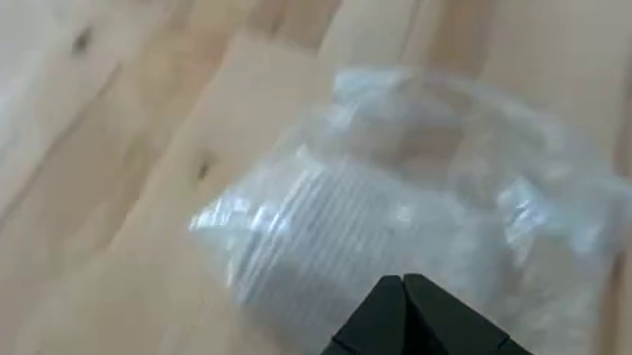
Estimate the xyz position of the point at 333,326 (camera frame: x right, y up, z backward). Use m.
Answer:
(0.007, -0.060, -0.200)

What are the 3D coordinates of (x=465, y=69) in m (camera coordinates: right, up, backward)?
(0.083, 0.059, -0.278)

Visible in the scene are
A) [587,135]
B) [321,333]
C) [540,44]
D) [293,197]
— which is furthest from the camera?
[540,44]

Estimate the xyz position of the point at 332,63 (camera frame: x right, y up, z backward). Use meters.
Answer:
(0.009, 0.060, -0.275)

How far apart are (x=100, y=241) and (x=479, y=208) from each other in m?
0.17

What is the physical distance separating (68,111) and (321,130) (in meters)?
0.12

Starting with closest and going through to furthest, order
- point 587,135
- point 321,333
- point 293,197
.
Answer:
point 321,333 < point 293,197 < point 587,135

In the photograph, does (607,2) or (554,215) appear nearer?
(554,215)

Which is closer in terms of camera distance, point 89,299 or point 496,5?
point 89,299

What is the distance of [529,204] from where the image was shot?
23.6 cm

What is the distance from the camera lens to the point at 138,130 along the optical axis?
0.25 m

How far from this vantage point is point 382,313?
0.08 m

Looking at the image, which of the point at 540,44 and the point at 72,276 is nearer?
the point at 72,276

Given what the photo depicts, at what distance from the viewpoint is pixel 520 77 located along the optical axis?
0.911ft

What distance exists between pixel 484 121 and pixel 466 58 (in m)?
0.04

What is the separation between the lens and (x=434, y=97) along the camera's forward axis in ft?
0.88

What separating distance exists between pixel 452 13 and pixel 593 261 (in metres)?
0.16

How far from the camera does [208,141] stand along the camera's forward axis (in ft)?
0.81

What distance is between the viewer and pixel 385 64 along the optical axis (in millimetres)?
276

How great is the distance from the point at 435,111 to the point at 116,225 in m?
0.16

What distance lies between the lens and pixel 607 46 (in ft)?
0.97

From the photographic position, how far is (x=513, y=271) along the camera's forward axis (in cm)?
21.8

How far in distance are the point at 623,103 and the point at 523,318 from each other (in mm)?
146
